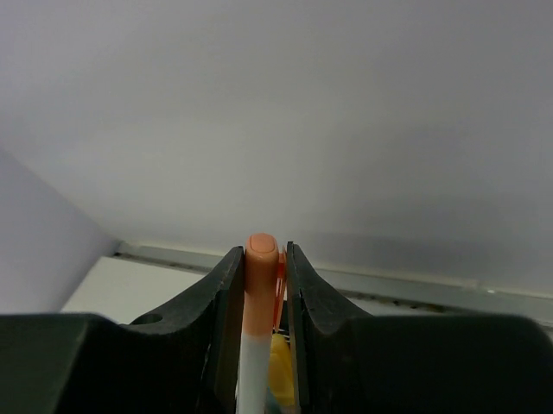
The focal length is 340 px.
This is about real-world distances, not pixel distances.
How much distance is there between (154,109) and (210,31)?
11.0 cm

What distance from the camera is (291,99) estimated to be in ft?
0.753

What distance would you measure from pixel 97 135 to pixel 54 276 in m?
0.345

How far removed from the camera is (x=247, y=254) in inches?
5.48

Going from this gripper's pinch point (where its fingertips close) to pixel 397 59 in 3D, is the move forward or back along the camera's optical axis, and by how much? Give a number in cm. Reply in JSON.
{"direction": "forward", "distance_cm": 3.1}

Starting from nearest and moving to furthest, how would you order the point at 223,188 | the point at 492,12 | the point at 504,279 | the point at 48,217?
the point at 492,12, the point at 504,279, the point at 223,188, the point at 48,217

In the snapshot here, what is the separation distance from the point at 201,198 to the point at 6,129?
310 millimetres

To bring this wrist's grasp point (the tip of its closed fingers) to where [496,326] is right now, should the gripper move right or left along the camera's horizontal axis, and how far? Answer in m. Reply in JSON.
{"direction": "right", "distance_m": 0.027}

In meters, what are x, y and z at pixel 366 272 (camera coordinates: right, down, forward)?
(0.098, 0.070, 0.377)

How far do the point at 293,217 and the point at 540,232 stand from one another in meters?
0.201

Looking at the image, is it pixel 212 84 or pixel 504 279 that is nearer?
pixel 212 84

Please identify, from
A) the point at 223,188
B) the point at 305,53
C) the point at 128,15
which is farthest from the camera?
the point at 223,188

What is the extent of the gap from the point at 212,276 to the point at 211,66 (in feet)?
0.578

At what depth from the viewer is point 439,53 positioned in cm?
16.9

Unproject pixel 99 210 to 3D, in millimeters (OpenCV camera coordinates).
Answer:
(-301, 2, 574)

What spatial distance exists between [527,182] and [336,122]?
123mm

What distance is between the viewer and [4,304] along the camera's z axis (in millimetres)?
531

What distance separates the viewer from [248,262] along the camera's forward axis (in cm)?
13.9

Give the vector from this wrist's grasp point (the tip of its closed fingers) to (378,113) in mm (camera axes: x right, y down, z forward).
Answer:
(67, -79, 61)

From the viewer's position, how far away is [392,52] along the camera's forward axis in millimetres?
178

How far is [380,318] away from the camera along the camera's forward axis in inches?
1.33

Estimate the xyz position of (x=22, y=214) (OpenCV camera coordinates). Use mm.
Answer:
(-413, 8, 546)

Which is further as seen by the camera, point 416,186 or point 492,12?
point 416,186

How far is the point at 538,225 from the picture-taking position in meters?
0.229

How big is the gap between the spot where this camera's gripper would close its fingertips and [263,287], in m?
0.015

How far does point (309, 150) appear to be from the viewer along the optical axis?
26.1 cm

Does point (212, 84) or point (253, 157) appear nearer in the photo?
point (212, 84)
